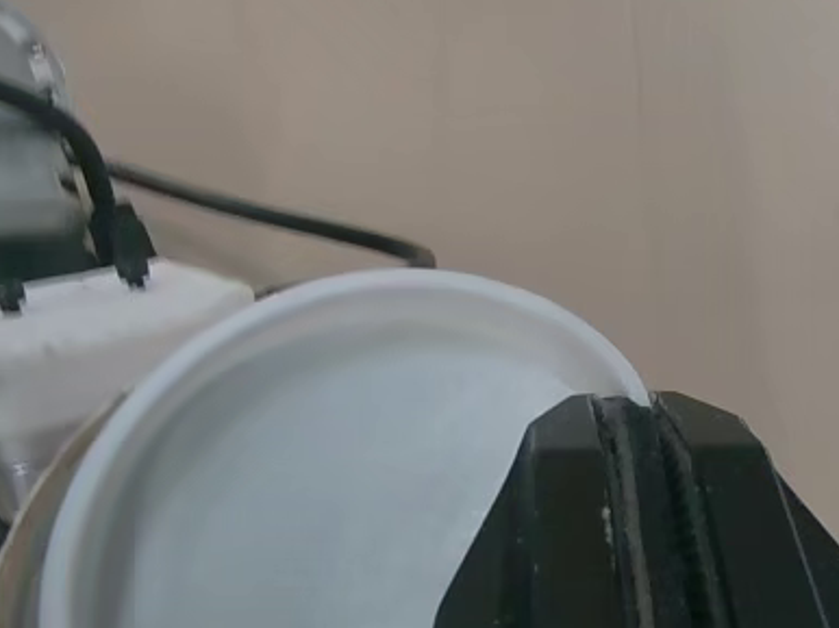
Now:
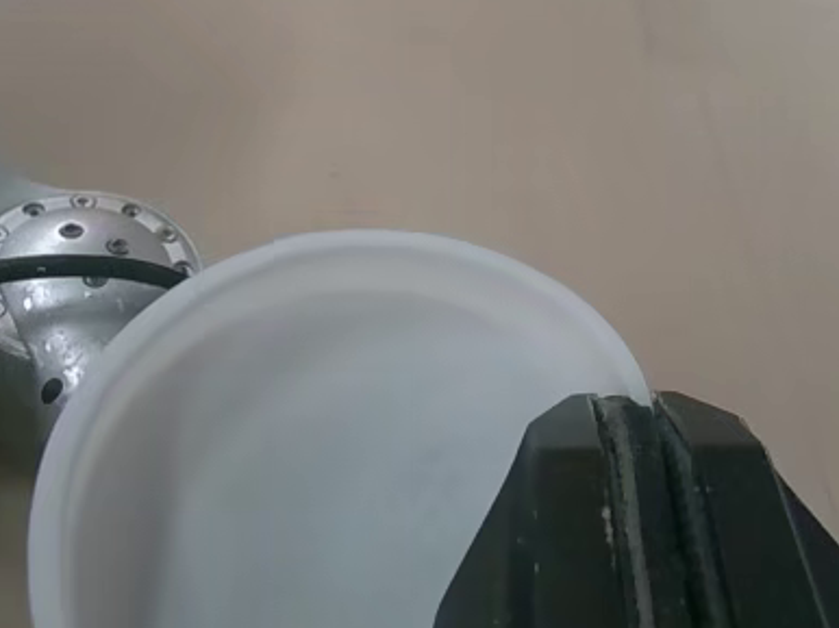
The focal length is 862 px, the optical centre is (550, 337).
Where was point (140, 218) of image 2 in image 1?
[0, 20]
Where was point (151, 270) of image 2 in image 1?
[12, 94]
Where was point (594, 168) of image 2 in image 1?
[512, 64]
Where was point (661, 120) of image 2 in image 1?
[589, 27]
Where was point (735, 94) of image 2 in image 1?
[667, 16]
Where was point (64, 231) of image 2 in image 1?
out of view
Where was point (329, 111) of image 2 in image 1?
out of view
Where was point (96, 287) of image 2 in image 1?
out of view
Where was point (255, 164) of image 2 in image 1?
out of view
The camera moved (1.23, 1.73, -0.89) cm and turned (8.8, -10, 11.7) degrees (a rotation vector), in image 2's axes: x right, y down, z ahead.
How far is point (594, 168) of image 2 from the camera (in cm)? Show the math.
In image 1: (512, 64)
Lens distortion: small
Corrected for the turn = (512, 64) rotated by (-8.8, 10, -11.7) degrees = (621, 201)
Parallax in y = 201 - 168 = 33 px
Pixels from centre = 201 - 337 = -136 px
Depth = (focal length * move down - pixels from centre * move ahead) / parallax = (862 * 1.73 - (-136) * (-0.89)) / 33 = (1491.26 - 121.04) / 33 = 1370.22 / 33 = 41.5 cm
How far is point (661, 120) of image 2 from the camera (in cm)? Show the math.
In image 1: (589, 27)
Lens distortion: small
Corrected for the turn = (589, 27) rotated by (-8.8, 10, -11.7) degrees = (687, 149)
Parallax in y = 149 - 120 = 29 px
Pixels from centre = 149 - 337 = -188 px
Depth = (focal length * move down - pixels from centre * move ahead) / parallax = (862 * 1.73 - (-188) * (-0.89)) / 29 = (1491.26 - 167.32) / 29 = 1323.94 / 29 = 45.7 cm
